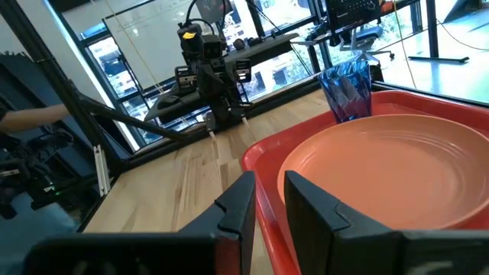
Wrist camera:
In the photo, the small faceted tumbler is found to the right of the gripper.
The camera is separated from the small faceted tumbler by 42.8cm.
